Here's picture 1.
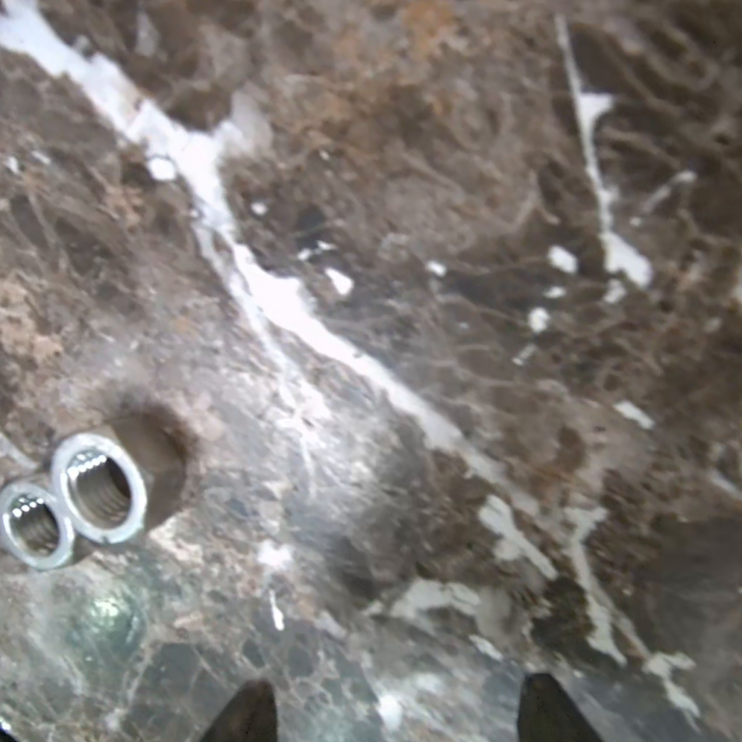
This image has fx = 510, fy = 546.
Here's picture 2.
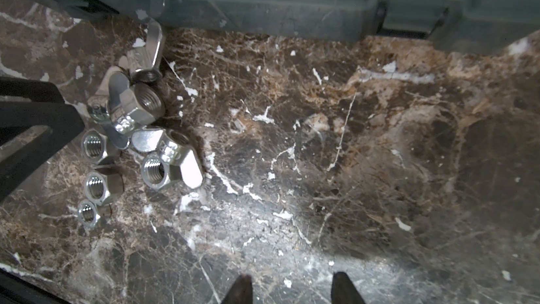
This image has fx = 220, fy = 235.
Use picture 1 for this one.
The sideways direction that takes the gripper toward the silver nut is left.
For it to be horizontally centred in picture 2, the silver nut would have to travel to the right.
